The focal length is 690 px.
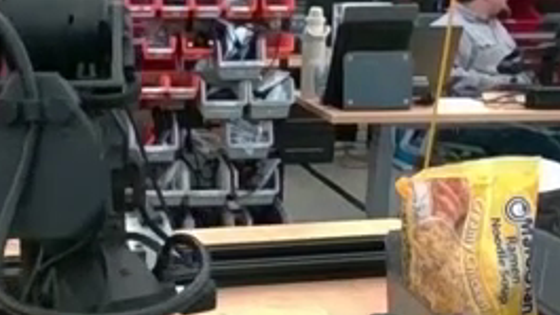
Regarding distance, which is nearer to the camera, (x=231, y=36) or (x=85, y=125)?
(x=85, y=125)

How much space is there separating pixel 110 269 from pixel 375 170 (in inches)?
90.88

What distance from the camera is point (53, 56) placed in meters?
0.354

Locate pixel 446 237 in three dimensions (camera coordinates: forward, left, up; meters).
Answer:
(0.556, -0.128, -0.064)

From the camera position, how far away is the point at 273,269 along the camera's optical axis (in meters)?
0.681

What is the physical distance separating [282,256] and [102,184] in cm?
42.7

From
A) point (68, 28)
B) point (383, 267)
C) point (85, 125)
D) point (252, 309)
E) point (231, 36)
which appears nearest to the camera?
point (85, 125)

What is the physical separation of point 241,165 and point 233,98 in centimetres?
24.2

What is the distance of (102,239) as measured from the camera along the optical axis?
33.4 centimetres

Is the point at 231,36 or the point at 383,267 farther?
the point at 231,36

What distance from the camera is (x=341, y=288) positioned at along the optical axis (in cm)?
67.6

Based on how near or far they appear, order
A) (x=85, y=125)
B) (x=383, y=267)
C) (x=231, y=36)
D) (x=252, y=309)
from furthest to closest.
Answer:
1. (x=231, y=36)
2. (x=383, y=267)
3. (x=252, y=309)
4. (x=85, y=125)

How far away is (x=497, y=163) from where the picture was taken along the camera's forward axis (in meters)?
0.585

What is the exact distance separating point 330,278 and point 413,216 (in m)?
0.167

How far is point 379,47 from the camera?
7.666ft

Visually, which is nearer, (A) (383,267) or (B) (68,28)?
(B) (68,28)

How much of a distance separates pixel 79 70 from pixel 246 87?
75.02 inches

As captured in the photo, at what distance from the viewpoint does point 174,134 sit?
7.506ft

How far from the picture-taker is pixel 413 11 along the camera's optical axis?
2350mm

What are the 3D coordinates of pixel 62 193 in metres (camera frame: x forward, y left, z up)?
(0.297, 0.098, -0.016)

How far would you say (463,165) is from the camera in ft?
1.912

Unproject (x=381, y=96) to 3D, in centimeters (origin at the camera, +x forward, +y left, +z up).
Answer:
(233.3, -31.8, 19.3)

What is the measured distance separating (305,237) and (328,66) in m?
1.640
